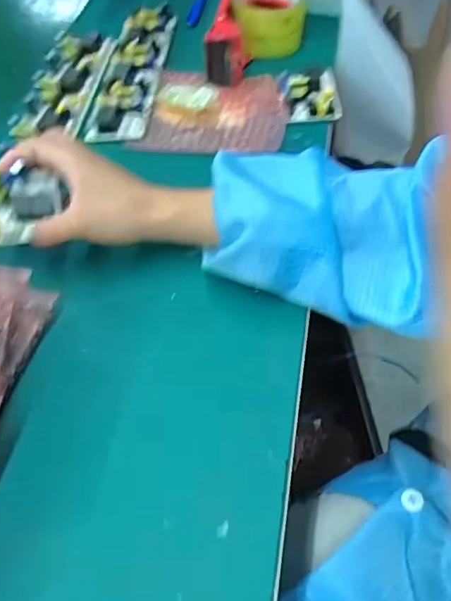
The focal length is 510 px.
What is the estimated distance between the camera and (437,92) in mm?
1552

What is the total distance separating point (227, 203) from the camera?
36.9cm

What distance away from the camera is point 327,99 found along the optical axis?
546 millimetres

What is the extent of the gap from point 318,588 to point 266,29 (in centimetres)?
59.4

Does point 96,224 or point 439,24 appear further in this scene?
point 439,24

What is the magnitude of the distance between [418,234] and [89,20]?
713 millimetres

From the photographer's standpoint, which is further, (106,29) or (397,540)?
(106,29)

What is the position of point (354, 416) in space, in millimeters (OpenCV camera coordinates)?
(255, 230, 976)

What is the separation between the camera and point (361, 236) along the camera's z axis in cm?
40.2

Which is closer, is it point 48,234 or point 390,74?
point 48,234

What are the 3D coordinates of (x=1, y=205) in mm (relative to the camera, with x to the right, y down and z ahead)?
(-188, -79, 449)

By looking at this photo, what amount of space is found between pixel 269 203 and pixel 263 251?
0.117 ft

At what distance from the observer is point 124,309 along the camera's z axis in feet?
1.418

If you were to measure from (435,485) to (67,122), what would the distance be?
524 mm

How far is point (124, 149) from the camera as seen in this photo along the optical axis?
0.543 metres

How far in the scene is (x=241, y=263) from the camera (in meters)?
0.384

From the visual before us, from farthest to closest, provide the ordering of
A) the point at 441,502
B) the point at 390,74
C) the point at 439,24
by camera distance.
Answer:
the point at 439,24
the point at 390,74
the point at 441,502

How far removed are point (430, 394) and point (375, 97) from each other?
0.760 m

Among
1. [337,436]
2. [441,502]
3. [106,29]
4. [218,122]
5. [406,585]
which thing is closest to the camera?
[406,585]

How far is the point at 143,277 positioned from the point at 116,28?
1.971ft

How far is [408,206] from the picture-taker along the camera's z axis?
0.374m

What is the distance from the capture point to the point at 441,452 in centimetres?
48.0

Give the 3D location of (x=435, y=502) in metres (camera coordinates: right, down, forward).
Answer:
(0.190, 0.183, 0.437)
